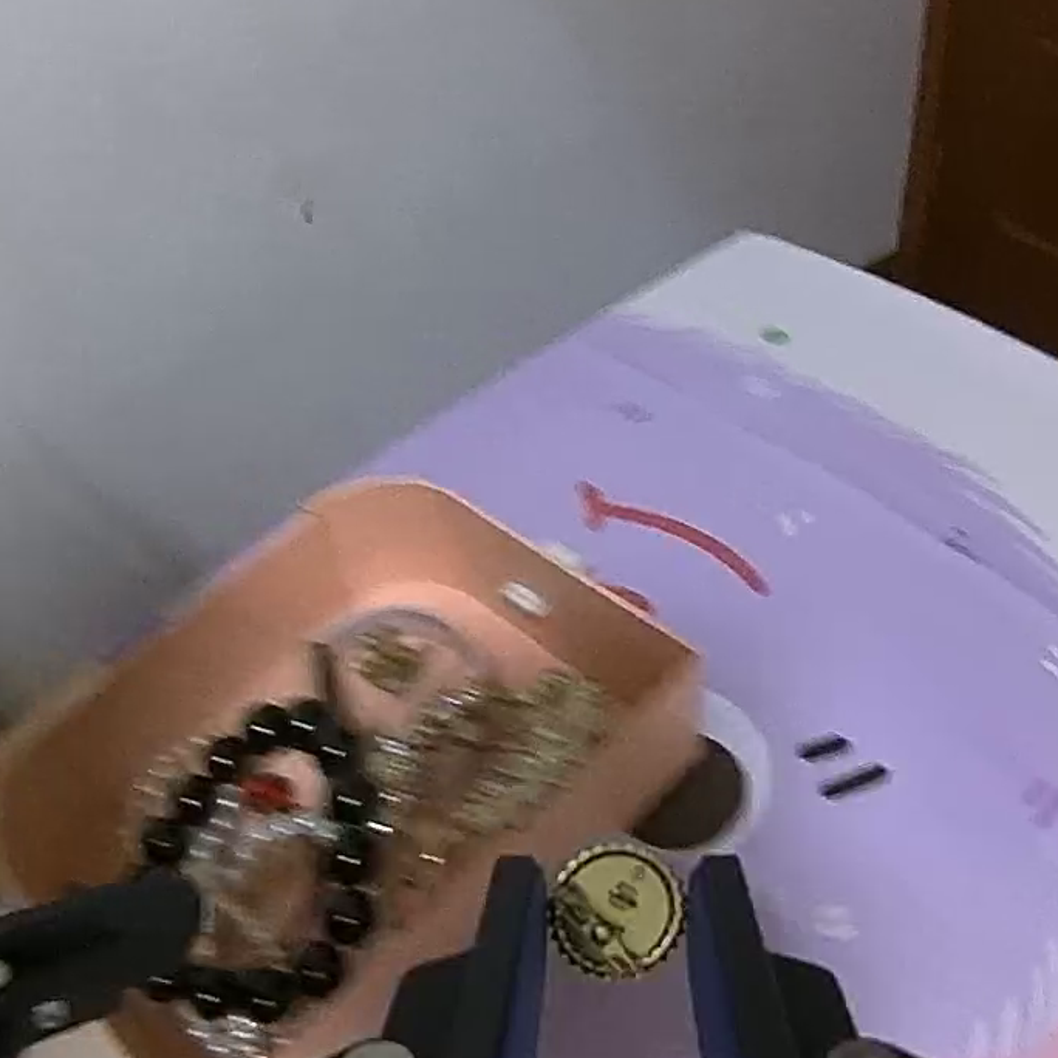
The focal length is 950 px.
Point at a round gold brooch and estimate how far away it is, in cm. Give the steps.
Position in the image: (614, 911)
Edges: (616, 846), (616, 981)
Apparent span = 981 − 846 = 135 px
True span ≈ 1.9 cm
Distance = focal length × true span / apparent span = 950 × 1.9 / 135 = 13.4 cm
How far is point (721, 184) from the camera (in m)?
1.17
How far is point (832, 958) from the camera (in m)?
0.24
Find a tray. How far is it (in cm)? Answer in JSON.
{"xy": [362, 532], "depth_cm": 30.0}
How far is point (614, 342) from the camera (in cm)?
41.7
